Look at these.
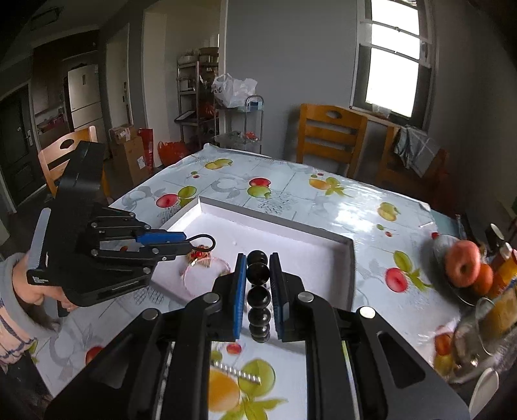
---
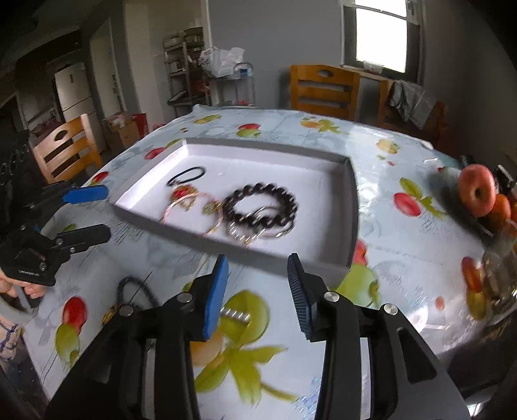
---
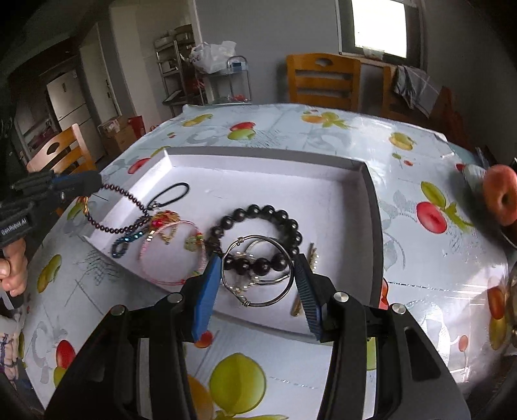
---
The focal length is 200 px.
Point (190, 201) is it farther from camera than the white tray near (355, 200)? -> yes
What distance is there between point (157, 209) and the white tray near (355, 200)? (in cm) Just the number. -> 24.5
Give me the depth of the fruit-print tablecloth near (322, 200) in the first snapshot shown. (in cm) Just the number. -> 44.8
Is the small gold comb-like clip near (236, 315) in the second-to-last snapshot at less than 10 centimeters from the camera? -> no
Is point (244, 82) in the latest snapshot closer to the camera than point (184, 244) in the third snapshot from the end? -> no
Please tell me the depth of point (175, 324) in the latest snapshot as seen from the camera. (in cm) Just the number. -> 6.2
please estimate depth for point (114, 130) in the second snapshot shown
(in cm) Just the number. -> 149.0
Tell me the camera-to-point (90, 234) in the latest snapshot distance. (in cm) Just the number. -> 17.9
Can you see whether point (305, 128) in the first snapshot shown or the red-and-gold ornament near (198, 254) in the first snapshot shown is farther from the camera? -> point (305, 128) in the first snapshot shown
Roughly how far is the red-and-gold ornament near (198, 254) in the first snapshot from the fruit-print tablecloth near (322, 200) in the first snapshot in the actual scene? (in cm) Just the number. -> 30.3
